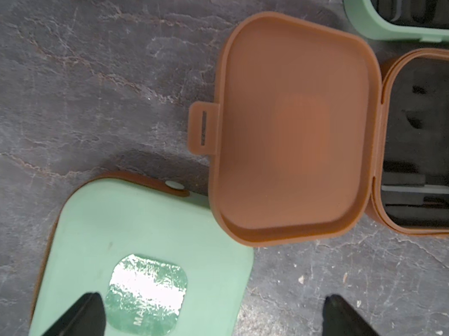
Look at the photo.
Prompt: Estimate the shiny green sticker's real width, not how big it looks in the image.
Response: 40 mm.

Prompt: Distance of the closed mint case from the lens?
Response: 150 mm.

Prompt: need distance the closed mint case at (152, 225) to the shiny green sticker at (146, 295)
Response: 36 mm.

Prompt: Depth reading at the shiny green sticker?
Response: 153 mm.

